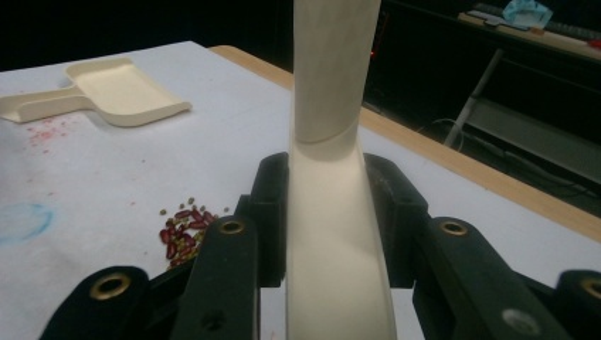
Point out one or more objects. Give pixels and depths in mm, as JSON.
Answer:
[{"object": "brush", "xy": [333, 176], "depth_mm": 96}, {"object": "dustpan", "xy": [124, 89], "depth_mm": 435}]

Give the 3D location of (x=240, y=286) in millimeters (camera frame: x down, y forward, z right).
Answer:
(21, 55, -11)

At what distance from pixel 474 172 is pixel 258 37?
1.207 m

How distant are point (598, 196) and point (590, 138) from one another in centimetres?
40.6

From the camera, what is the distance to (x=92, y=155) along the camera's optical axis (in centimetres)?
32.4

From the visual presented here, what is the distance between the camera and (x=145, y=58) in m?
0.527

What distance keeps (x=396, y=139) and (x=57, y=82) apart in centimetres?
49.6

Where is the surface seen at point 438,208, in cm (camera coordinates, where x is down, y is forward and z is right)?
(4.4, 34.4, 15.5)

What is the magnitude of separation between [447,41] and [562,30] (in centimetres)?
49.9

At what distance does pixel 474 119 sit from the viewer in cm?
151.9

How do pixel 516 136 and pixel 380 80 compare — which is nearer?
pixel 516 136

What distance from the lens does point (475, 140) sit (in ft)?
5.377

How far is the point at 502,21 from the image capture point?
1.029 metres

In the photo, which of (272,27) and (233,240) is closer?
(233,240)

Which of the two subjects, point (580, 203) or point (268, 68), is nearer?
point (268, 68)

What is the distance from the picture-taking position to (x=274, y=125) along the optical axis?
428 mm

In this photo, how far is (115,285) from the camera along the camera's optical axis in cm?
6.0

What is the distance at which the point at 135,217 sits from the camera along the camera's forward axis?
271 mm
